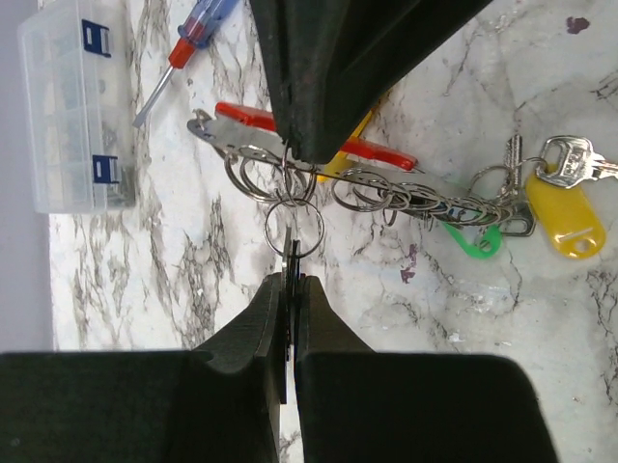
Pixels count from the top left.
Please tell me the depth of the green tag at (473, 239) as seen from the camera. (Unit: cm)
21.0 centimeters
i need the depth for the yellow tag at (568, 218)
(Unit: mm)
184 millimeters
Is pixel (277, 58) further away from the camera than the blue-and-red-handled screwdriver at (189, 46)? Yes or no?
no
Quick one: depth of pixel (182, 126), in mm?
338 millimeters
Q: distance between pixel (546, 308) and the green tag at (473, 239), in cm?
5.0 centimeters
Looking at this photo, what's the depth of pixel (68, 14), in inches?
13.4 inches
